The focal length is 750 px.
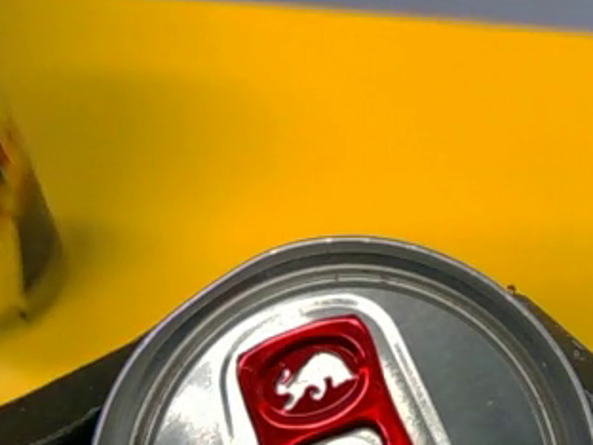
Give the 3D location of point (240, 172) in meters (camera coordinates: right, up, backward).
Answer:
(-0.021, 0.020, -0.295)

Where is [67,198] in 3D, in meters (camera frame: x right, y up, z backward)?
(-0.082, 0.009, -0.284)

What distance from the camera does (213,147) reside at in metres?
0.300

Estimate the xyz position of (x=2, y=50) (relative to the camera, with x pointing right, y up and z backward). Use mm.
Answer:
(-116, 69, -316)

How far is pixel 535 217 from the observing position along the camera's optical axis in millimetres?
295

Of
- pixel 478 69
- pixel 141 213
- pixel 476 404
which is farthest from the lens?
pixel 478 69

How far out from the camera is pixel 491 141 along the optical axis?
31.3 centimetres

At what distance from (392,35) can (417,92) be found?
34 millimetres

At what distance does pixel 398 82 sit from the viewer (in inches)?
12.81

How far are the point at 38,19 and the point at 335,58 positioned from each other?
12.4cm

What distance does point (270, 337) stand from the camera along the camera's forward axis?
0.294 feet

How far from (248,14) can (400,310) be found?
0.887 ft

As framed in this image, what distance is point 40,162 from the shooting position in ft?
0.955

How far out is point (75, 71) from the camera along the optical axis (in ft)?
1.028

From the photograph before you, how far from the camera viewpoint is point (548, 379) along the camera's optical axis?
8.5 centimetres

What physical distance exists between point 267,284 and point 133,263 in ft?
0.616

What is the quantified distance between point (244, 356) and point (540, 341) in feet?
0.117

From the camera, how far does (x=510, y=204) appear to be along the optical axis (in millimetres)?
297

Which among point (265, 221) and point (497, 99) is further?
point (497, 99)

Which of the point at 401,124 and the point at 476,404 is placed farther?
the point at 401,124

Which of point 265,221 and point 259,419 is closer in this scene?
point 259,419

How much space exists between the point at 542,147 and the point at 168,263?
0.164 metres

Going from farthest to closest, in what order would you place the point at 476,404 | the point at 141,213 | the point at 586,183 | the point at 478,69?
the point at 478,69 → the point at 586,183 → the point at 141,213 → the point at 476,404
